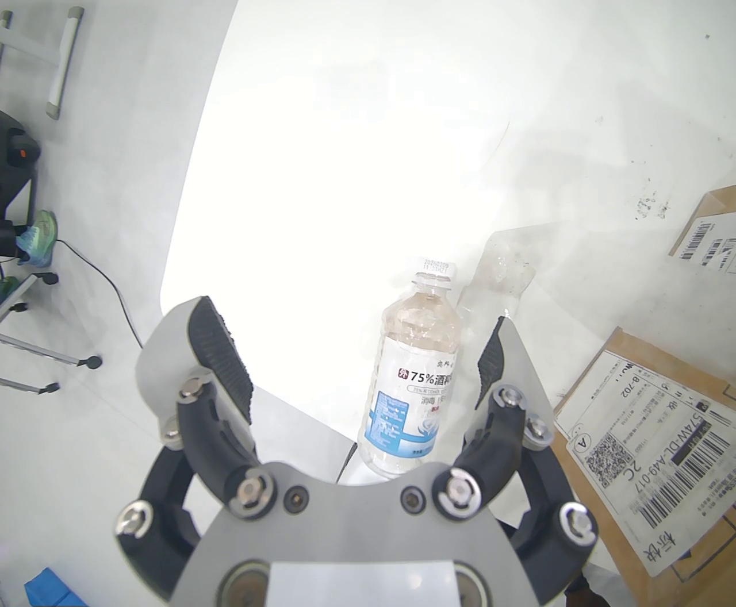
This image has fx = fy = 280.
The range from the camera to the spot at x=100, y=575 is 168 centimetres.
The spot at x=248, y=58 has a depth from the camera of 25 centimetres.
The distance between the camera and the spot at x=405, y=436 comes out to 21 centimetres.
The camera depth at the spot at x=324, y=26 is 23 centimetres.
The picture puts the spot at x=444, y=417 at a depth of 27 centimetres.
